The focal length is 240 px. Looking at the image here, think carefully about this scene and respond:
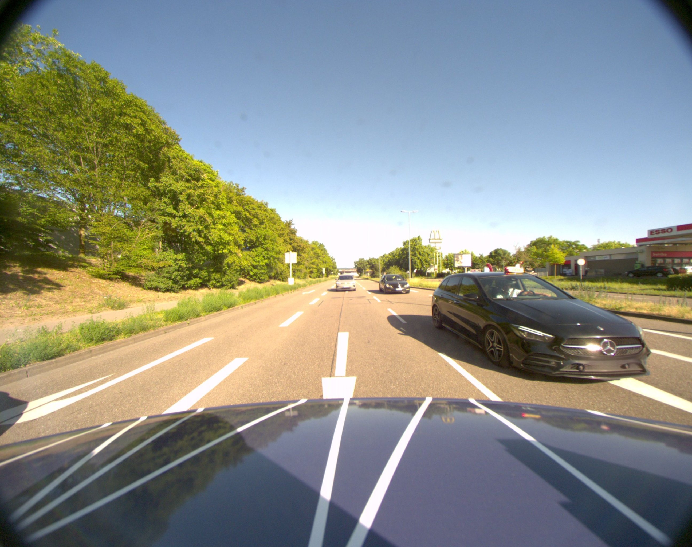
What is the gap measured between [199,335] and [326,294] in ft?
44.9

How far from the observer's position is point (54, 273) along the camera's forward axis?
1110 centimetres

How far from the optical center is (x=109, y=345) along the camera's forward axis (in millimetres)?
5748

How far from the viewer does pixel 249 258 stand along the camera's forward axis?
73.9 feet

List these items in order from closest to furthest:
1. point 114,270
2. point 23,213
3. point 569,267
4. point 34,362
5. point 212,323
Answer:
point 34,362 → point 212,323 → point 23,213 → point 114,270 → point 569,267

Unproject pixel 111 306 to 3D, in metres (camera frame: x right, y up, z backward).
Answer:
(-9.73, -1.26, -10.04)

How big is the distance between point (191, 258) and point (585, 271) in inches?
2209

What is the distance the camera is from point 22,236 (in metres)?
9.60

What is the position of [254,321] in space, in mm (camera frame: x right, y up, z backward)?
(-3567, -1743, -9300)

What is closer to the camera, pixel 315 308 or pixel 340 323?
pixel 340 323

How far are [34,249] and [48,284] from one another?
2.04 metres

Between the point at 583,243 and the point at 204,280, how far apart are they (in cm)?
8400

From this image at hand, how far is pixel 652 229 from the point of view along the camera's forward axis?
27.7 meters

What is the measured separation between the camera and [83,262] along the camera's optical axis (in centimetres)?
1377

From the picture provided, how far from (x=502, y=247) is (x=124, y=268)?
72.5m

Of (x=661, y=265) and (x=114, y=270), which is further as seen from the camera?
(x=661, y=265)

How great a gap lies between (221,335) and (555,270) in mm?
73870

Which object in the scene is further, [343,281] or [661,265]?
[661,265]

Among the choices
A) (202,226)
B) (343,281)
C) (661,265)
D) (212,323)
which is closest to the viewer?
(212,323)

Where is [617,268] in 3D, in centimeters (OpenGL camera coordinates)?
(4196, 118, -3775)

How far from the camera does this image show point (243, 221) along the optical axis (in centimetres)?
2960

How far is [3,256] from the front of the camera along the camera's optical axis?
1082 centimetres

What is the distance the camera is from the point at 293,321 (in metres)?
9.10
